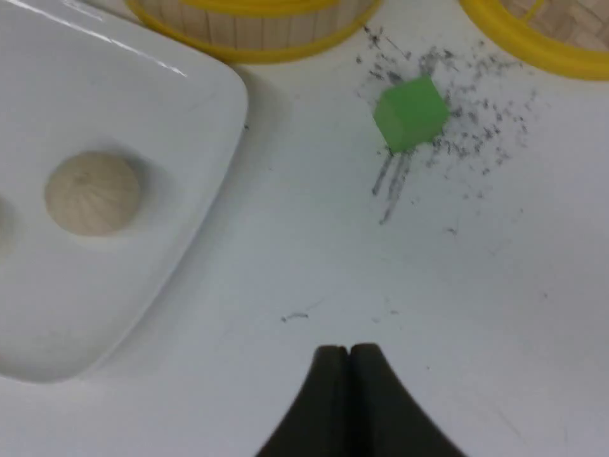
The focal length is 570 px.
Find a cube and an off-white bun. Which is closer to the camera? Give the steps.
Cube: pixel (413, 108), depth ≈ 36.9 cm
Off-white bun: pixel (91, 189), depth ≈ 32.3 cm
Comparison: 32.3 < 36.9
Closer: off-white bun
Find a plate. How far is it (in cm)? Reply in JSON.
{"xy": [44, 81], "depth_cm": 38.5}
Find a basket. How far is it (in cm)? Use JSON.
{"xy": [243, 30], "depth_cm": 37.5}
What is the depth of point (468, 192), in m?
0.391
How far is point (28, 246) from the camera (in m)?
0.349
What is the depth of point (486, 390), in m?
0.348
